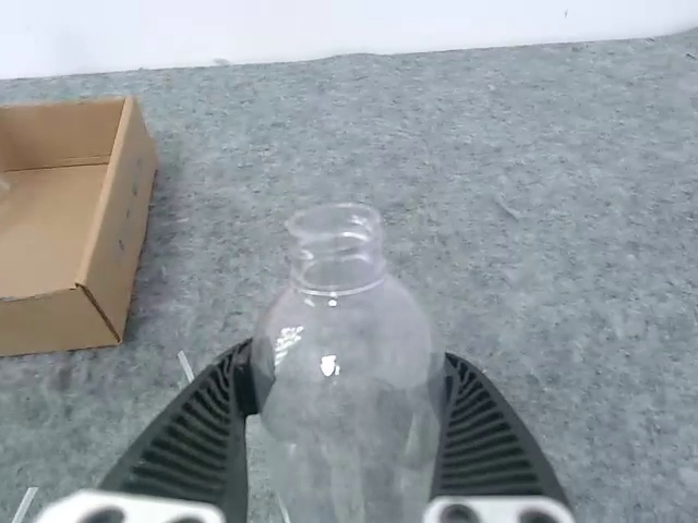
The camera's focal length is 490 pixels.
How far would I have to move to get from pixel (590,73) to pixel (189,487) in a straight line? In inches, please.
20.3
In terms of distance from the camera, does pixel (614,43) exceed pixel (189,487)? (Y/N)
Y
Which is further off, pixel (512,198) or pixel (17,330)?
pixel (512,198)
